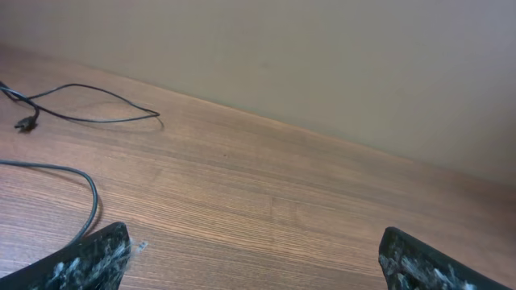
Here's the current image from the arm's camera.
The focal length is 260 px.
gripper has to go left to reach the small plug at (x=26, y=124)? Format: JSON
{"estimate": true}
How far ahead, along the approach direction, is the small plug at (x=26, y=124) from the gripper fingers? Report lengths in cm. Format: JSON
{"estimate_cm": 25.9}
